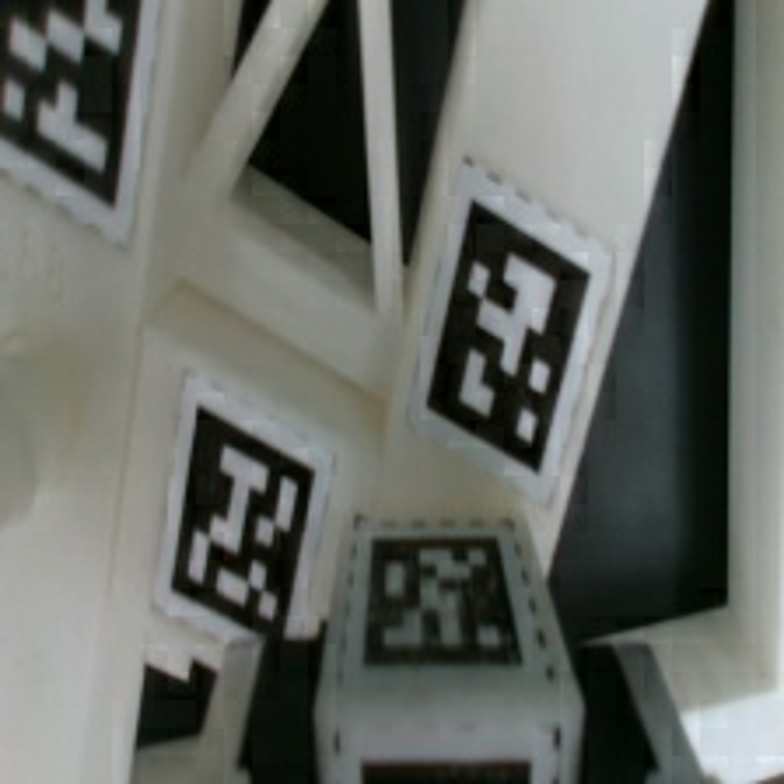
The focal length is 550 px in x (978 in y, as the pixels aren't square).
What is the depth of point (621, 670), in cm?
7.3
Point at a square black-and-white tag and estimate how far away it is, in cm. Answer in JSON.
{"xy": [250, 491], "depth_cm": 9.1}
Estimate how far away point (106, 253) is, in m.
0.08
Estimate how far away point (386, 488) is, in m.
0.09
